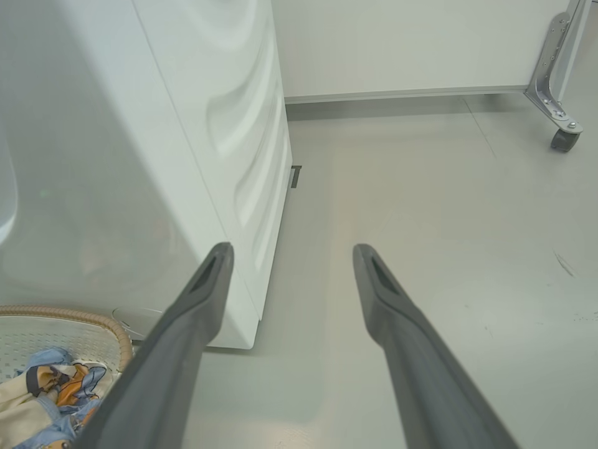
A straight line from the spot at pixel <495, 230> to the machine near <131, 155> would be 22 inches long.
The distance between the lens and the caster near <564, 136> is 26 inches.
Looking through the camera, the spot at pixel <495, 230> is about 21 inches away.
